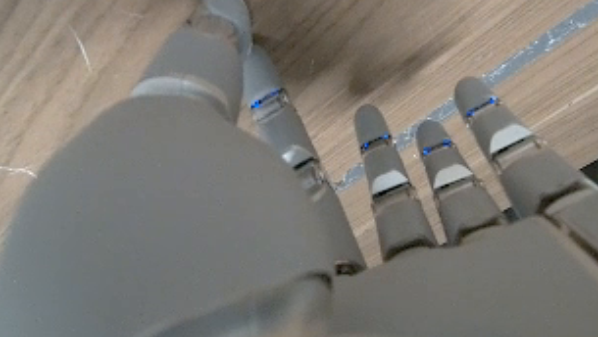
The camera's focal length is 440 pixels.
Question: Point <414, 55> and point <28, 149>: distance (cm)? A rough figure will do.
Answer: 17

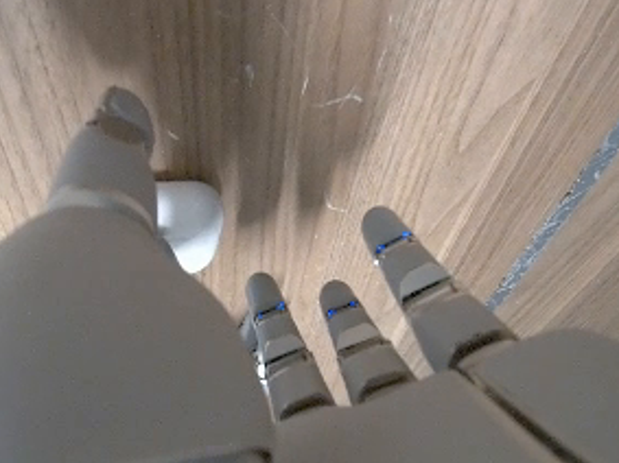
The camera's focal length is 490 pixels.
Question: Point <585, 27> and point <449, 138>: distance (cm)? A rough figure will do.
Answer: 6

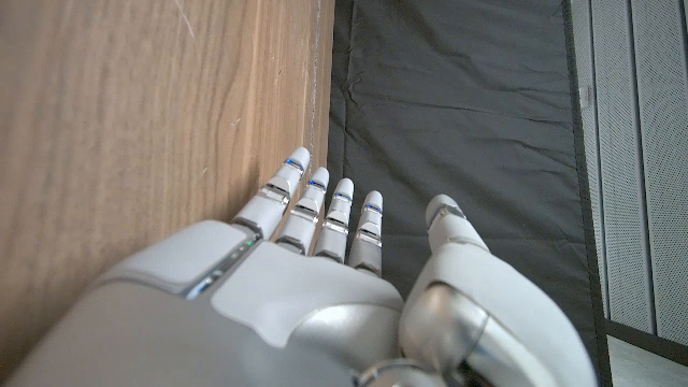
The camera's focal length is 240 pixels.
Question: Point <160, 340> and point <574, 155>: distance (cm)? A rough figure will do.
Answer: 107

